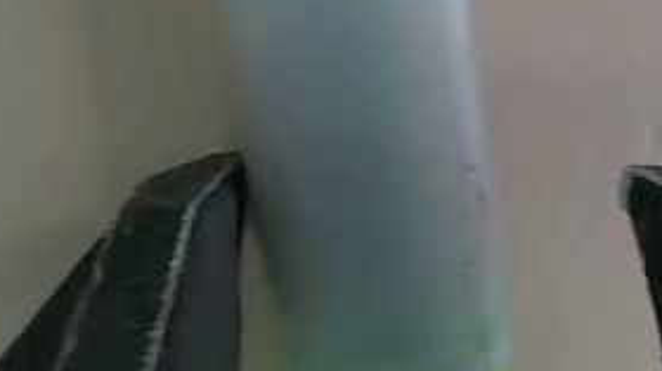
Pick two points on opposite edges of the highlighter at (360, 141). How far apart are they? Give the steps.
Actual size ~ 2.5 cm
Endpoints: (246, 156), (483, 125)
Size in pixels = sqrt((483 - 246)**2 + (156 - 125)**2) = 239 px
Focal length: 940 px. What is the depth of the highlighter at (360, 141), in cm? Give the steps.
Distance = focal length * actual size / size in pixels = 940 * 2.5 / 239 = 9.8 cm
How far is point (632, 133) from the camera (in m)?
0.117
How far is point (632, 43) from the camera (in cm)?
11.5
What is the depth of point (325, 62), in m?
0.093
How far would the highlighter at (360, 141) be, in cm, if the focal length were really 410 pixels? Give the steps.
Distance = focal length * actual size / size in pixels = 410 * 2.5 / 239 = 4.3 cm
